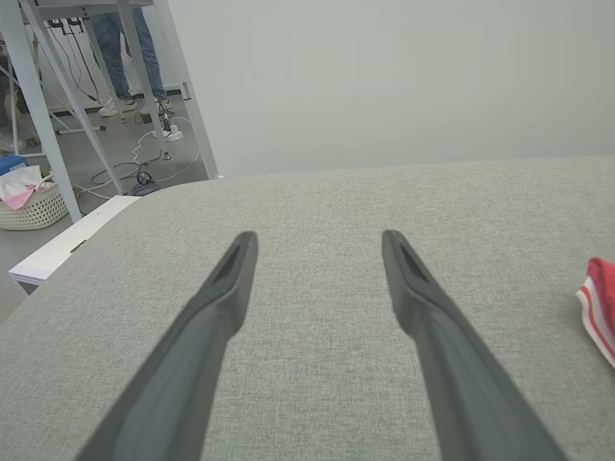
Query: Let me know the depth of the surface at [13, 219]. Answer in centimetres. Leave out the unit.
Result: 112.0
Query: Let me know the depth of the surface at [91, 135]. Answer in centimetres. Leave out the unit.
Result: 117.9
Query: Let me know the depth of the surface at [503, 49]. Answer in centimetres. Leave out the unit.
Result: 53.0
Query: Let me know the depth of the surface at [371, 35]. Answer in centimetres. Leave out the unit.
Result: 53.9
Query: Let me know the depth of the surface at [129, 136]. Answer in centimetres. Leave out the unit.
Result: 204.5
